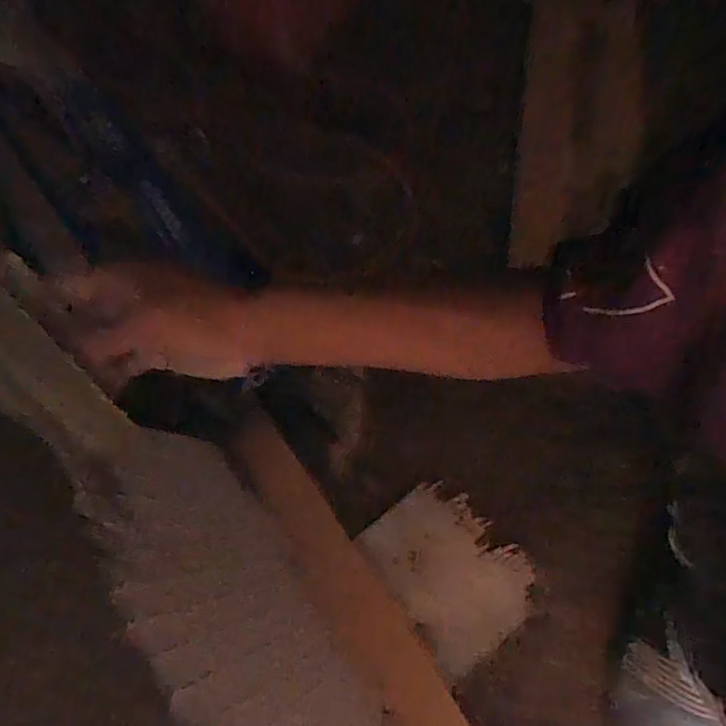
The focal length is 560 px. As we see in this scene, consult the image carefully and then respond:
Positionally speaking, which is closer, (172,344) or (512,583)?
(172,344)

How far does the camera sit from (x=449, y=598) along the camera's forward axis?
1.910 feet

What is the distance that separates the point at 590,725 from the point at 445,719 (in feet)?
0.465

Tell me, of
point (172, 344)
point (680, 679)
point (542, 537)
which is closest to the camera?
point (172, 344)

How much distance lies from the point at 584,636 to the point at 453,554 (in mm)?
151

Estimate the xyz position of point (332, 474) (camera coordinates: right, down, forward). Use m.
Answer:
(-0.034, 0.125, 0.633)

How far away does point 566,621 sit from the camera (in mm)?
574

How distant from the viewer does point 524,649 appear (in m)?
0.567

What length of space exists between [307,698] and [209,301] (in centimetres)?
39.7

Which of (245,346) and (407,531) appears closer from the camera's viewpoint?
(245,346)

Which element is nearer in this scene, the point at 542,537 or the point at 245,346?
the point at 245,346

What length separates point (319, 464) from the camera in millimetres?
632

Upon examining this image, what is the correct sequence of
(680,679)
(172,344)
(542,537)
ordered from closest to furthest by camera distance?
(172,344) → (680,679) → (542,537)

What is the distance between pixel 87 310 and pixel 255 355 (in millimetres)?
101

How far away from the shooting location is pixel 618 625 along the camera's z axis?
0.571 meters

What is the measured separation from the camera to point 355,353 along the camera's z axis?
38.5cm

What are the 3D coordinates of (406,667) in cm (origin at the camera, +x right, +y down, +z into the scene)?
(4.3, 30.1, 55.7)

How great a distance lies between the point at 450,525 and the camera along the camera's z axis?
0.604 meters

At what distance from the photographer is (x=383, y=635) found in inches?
22.32

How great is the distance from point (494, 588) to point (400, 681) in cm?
13.0

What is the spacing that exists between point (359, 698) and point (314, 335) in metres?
0.377

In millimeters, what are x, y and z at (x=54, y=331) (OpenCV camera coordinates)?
(-174, -18, 319)

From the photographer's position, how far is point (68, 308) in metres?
0.317
